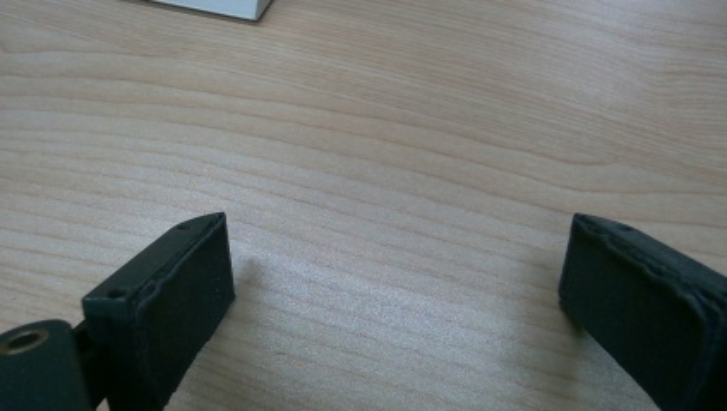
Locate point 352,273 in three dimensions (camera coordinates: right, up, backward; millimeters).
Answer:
(-3, -18, -103)

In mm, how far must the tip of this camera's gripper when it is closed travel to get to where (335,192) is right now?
21

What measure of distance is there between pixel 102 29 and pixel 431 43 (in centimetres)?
13.0

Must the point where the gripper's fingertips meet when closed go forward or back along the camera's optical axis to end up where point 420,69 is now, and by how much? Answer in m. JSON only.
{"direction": "forward", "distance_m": 0.024}

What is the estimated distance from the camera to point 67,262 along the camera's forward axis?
0.104 meters

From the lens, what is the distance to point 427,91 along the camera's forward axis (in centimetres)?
13.1

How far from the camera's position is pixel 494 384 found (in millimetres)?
90

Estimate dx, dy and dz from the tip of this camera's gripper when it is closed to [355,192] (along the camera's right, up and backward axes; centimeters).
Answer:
(-1.1, 1.2, -0.1)

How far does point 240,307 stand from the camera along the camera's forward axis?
9.8 centimetres

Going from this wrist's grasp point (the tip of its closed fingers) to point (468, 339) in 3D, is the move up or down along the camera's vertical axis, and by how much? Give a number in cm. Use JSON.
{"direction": "down", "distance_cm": 2.6}

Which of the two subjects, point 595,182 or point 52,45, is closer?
point 595,182

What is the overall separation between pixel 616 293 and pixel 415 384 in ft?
0.160

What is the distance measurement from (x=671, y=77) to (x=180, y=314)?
6.78 inches

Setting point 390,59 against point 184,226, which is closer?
point 184,226

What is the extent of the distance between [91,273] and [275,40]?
0.333 feet

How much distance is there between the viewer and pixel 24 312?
98 millimetres

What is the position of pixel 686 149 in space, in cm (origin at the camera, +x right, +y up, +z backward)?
(10.5, 1.8, -12.0)

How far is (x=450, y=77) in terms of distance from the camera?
0.134 m

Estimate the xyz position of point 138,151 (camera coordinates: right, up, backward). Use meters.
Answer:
(-0.073, 0.018, -0.121)

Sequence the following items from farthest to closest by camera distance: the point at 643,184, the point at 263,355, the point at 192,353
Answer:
1. the point at 643,184
2. the point at 263,355
3. the point at 192,353

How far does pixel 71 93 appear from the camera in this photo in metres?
0.132

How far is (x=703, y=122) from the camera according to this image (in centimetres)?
12.4

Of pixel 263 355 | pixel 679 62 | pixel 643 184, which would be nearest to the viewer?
pixel 263 355

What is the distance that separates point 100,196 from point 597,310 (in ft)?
0.446

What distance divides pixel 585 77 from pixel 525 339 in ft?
0.321

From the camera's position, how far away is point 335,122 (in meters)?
0.126

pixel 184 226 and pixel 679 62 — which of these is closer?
pixel 184 226
